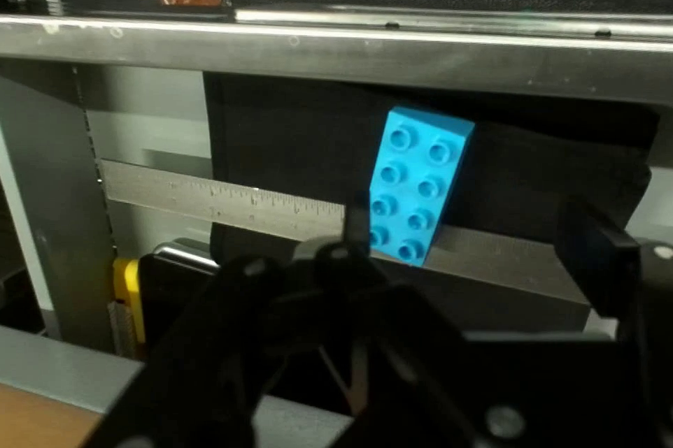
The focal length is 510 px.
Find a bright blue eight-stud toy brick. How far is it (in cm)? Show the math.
Location: (410, 190)
Opposite edges: (382, 252), (433, 113)
Span in the image = sqrt((433 - 382)^2 + (252 - 113)^2) = 148 px
Actual span ≈ 6.8 cm
Distance = focal length * actual span / span in the image = 510 * 6.8 / 148 = 23.4 cm
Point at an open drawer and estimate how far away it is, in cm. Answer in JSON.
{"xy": [417, 59], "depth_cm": 17.9}
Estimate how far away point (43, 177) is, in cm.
29.8
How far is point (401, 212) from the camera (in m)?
0.23
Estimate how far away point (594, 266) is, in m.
0.14
